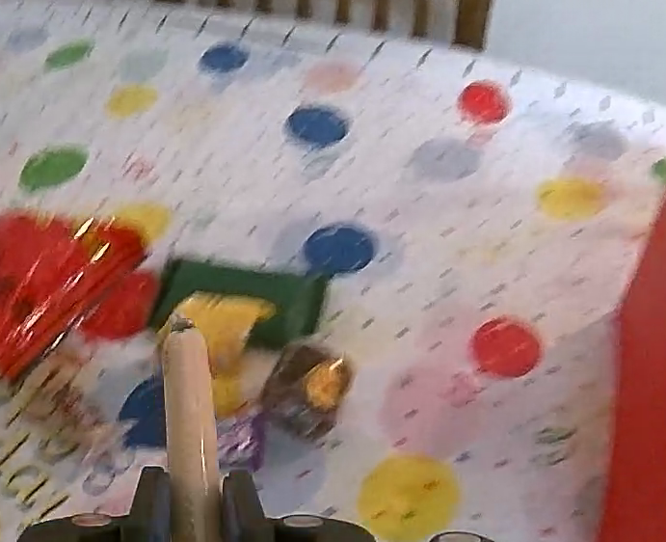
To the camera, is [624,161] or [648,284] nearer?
[648,284]

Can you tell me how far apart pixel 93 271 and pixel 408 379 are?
6.06 inches

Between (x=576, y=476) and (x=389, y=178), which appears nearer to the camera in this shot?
(x=576, y=476)

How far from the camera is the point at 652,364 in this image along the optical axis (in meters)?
0.277

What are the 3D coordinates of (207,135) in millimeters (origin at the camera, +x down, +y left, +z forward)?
(-91, 82, 472)

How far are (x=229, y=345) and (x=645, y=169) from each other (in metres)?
0.332

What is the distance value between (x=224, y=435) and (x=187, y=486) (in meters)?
0.174

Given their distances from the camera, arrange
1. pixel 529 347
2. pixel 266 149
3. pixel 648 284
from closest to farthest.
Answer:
pixel 648 284, pixel 529 347, pixel 266 149

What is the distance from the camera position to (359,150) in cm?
46.4

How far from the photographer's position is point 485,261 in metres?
0.391

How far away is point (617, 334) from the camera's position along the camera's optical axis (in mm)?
354

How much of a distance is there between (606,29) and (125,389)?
1.074 m

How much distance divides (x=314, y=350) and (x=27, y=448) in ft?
0.437

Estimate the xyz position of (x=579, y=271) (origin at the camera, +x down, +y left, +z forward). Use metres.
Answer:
(-0.001, -0.139, 0.389)

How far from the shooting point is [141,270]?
0.373 metres

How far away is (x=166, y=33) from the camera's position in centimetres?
58.5

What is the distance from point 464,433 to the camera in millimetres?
308

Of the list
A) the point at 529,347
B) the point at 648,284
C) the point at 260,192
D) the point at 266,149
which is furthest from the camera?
the point at 266,149

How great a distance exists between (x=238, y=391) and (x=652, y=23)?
106.6 cm

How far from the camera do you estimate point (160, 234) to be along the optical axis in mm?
396

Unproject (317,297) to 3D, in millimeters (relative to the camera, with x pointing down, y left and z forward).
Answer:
(13, 7, 352)

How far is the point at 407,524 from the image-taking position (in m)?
0.274
